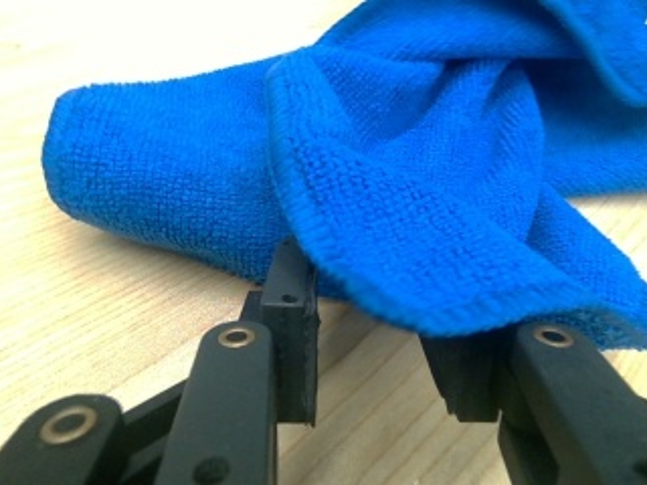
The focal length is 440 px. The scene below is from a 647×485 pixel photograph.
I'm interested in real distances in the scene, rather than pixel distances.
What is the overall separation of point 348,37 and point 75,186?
0.325 ft

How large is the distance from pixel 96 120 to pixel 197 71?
0.249 feet

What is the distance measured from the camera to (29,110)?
0.161 m

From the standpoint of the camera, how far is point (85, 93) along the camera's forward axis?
0.406 feet

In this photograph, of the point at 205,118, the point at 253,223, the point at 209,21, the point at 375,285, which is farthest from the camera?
the point at 209,21

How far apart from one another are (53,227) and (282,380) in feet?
0.330

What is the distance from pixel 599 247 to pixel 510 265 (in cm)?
5.8

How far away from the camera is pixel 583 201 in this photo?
16.9 cm

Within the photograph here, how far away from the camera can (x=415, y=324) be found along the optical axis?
0.069m

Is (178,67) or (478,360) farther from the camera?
(178,67)

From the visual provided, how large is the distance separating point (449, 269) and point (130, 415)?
56mm

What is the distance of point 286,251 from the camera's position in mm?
92

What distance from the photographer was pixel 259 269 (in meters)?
0.115

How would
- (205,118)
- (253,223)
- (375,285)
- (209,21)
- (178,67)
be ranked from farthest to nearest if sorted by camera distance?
(209,21)
(178,67)
(205,118)
(253,223)
(375,285)

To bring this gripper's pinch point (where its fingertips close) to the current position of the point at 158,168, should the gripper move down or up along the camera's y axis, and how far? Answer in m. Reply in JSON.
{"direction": "up", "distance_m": 0.027}

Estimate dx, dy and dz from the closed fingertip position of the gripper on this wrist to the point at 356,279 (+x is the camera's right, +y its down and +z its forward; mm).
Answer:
(-4, -1, -39)

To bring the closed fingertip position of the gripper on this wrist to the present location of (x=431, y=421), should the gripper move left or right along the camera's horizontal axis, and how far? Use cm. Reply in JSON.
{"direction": "right", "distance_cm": 2.0}

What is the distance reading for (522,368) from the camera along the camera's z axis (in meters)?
0.068

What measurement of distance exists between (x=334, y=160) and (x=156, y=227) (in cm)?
6.1

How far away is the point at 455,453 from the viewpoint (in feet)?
0.370

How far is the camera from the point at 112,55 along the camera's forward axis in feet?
0.602

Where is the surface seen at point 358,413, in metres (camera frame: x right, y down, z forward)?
(0.009, 0.045, 0.116)

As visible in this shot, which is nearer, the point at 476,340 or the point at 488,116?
the point at 476,340

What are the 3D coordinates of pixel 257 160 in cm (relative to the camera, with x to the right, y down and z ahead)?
(-1.8, -2.3, 12.1)

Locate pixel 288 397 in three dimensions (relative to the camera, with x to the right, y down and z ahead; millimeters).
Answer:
(-6, 27, 78)

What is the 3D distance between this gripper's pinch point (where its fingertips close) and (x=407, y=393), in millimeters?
37

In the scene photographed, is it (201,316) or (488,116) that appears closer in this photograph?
(201,316)
